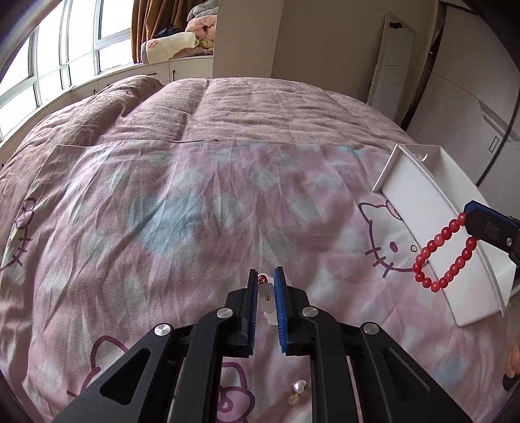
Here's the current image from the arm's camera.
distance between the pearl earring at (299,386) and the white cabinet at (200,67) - 1736 millimetres
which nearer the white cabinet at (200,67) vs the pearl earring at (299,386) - The pearl earring
